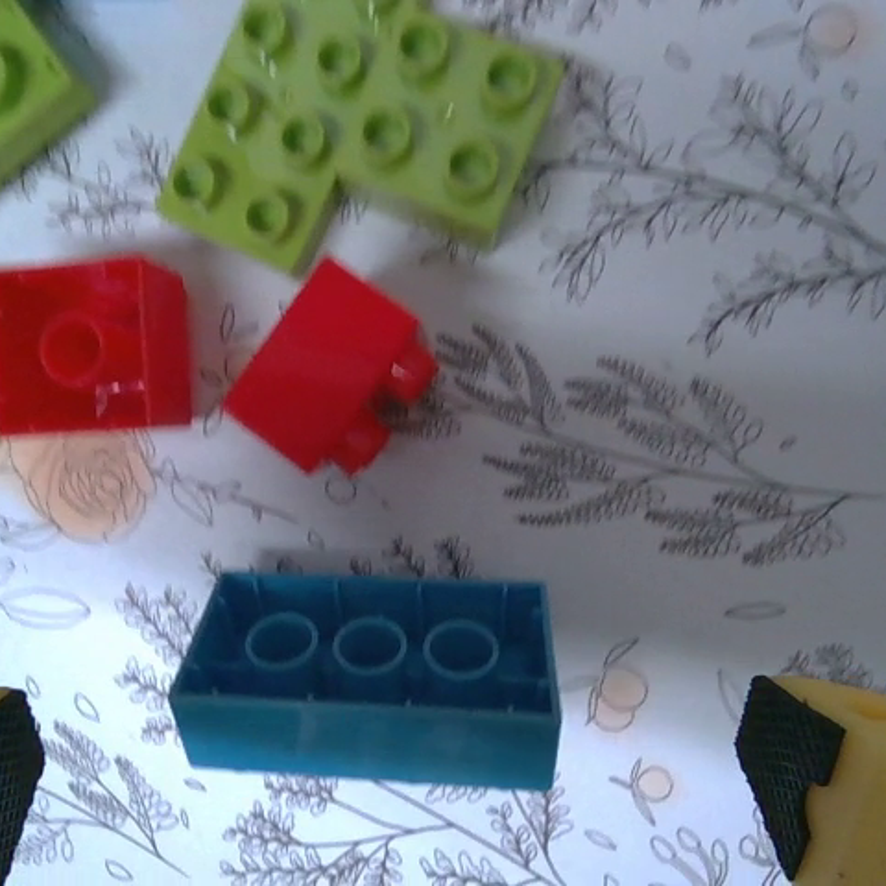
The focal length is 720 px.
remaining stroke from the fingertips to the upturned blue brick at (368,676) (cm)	2.3
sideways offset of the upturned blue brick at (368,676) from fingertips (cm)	0.3 left
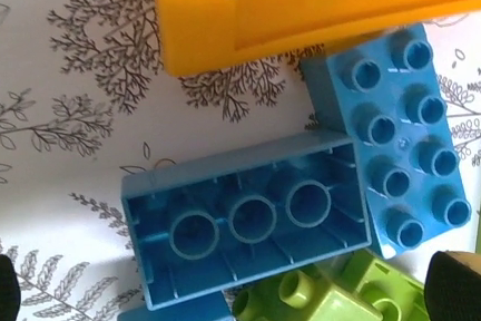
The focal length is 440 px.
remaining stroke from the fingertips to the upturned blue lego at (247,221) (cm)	2.5
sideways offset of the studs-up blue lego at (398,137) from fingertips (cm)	5.1 right
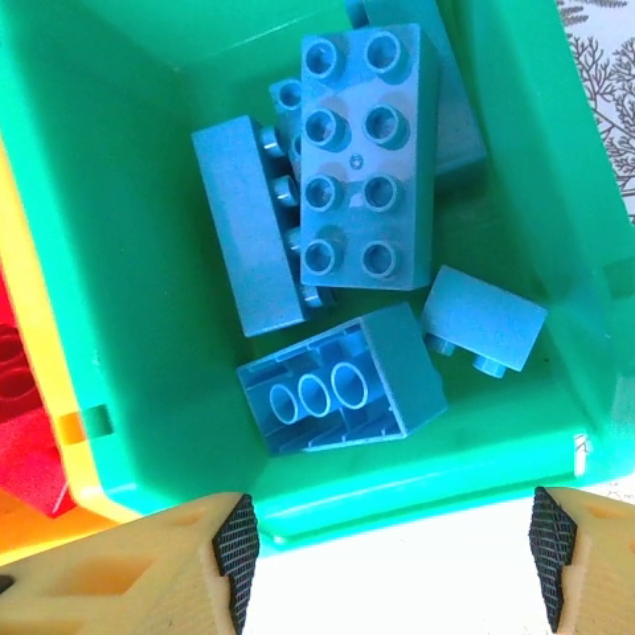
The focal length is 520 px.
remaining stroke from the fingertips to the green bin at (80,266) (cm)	3.8
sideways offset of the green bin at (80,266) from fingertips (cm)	6.9 left
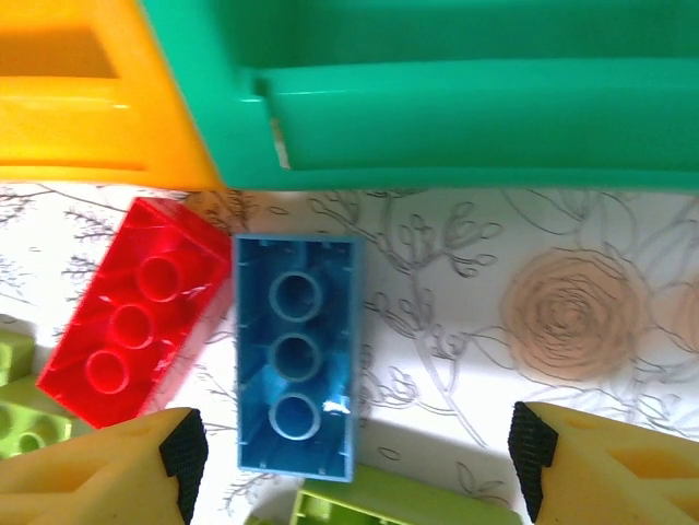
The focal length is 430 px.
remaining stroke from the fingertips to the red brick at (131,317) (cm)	3.4
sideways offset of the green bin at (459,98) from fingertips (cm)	1.9 right
